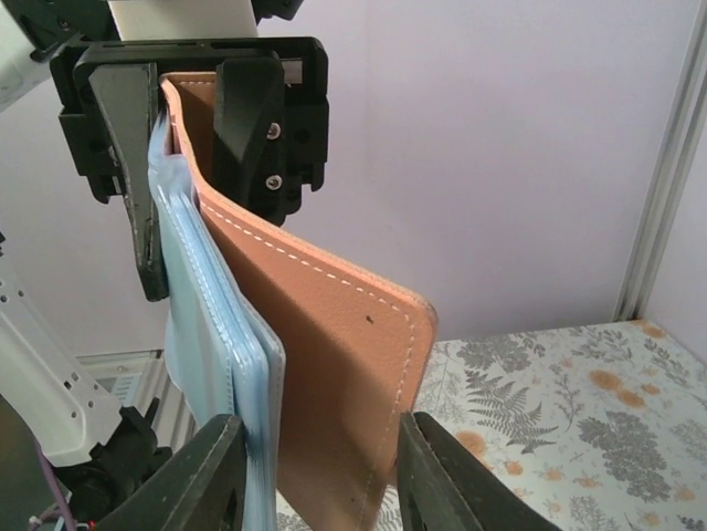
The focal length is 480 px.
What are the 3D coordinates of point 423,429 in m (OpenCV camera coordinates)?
(0.012, 0.028, 0.083)

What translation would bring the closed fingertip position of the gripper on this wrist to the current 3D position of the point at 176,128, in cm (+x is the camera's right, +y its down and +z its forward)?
(-4.3, -7.2, 3.1)

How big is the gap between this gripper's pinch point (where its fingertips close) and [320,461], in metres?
0.015

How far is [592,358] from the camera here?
0.733 m

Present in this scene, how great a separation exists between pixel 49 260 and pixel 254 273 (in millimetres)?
720

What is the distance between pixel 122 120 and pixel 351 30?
51.1 centimetres

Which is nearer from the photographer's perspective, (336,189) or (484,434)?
(484,434)

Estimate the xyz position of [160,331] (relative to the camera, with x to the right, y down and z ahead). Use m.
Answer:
(-0.318, 0.108, 0.756)

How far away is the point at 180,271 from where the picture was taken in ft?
0.344

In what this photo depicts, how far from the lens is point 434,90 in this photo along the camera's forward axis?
632mm

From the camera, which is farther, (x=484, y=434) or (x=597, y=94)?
(x=597, y=94)

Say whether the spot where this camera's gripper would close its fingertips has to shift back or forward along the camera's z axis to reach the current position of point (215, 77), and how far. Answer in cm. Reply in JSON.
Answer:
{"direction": "forward", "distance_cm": 5.9}

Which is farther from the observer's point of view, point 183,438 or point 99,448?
point 183,438

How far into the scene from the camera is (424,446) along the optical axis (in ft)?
0.254

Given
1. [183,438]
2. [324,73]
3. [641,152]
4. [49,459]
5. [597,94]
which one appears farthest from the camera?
[641,152]

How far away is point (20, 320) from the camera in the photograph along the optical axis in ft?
1.205

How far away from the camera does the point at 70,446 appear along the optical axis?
0.397m

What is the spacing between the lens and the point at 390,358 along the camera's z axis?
8.4 cm

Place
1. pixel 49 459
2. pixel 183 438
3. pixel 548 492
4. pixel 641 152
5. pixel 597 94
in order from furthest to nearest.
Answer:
pixel 641 152 > pixel 597 94 > pixel 183 438 > pixel 548 492 > pixel 49 459

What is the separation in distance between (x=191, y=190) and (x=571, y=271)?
796 mm

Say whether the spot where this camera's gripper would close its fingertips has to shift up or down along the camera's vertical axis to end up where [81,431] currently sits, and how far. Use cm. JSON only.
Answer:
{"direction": "down", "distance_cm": 11.2}

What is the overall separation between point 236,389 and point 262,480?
2.1cm

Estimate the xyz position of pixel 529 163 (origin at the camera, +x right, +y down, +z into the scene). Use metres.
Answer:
(0.250, -0.146, 0.699)

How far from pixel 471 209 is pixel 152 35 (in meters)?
0.603

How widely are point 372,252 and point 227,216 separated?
2.100 feet

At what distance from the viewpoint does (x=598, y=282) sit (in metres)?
0.816

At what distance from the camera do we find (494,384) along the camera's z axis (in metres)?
0.691
